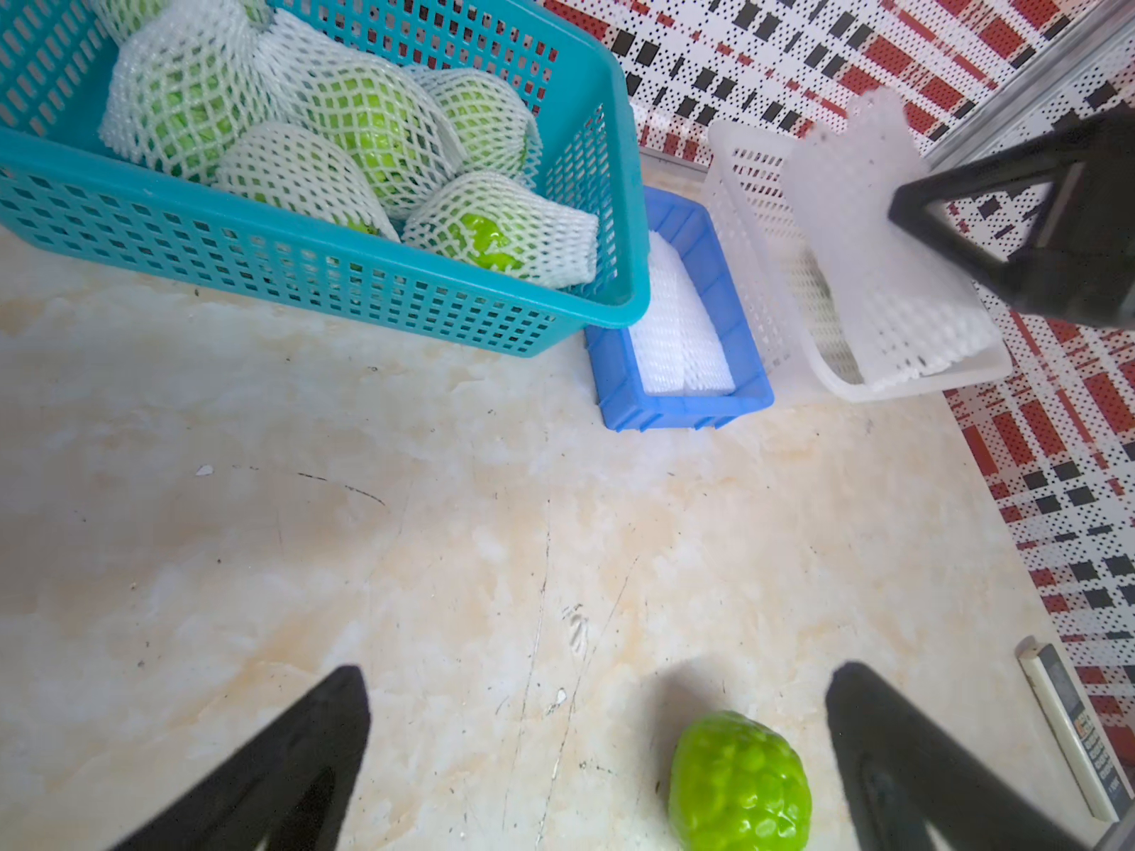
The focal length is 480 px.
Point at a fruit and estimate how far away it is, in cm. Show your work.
Position in the image: (739, 786)
Edge pixels: (670, 781), (807, 781)
Apparent size = 807 - 670 = 137 px
True size ≈ 7.2 cm
Distance = focal length × true size / apparent size = 480 × 7.2 / 137 = 25.2 cm
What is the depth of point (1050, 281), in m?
0.18
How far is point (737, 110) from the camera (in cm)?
58.6
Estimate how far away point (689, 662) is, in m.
0.33
